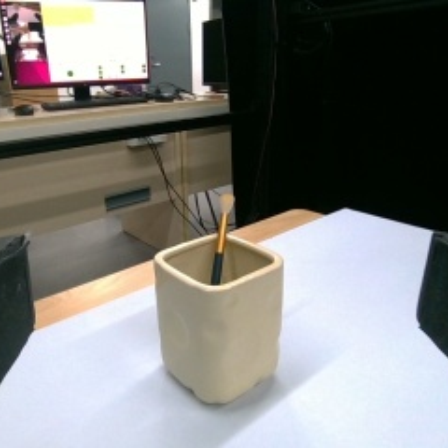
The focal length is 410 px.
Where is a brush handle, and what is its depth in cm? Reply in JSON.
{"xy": [217, 256], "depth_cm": 33.8}
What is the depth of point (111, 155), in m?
1.549
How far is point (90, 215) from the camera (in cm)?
158.4
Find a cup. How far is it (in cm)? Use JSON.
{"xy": [221, 320], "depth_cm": 27.7}
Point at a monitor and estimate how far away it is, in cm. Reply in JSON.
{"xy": [75, 40], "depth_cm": 167.8}
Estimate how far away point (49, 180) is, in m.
1.439
